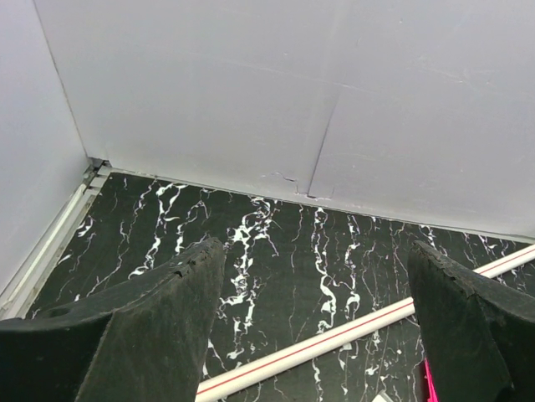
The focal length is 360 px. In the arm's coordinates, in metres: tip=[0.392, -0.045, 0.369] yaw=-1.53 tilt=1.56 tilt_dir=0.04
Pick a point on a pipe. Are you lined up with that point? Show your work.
Pipe: pixel (221, 385)
Going straight down, the gripper lands: below the picture
Gap right in the picture ≈ -0.034 m
Gap up in the picture ≈ 0.020 m
Picture right, in the arm's axes = (cos(yaw), sin(yaw)) = (cos(-1.53), sin(-1.53)) = (0.041, -0.999)
Picture up, in the arm's axes = (-sin(yaw), cos(yaw)) = (0.999, 0.041)
Move = gap right × picture right + gap up × picture up = -0.034 × (0.041, -0.999) + 0.020 × (0.999, 0.041) = (0.019, 0.035) m
Goal = tip + move = (0.392, -0.045) + (0.019, 0.035) = (0.411, -0.010) m
Distance to move = √(0.019² + 0.035²) = 0.040 m
Lined up (within 0.02 m)? 0.040 ≥ 0.02, so no
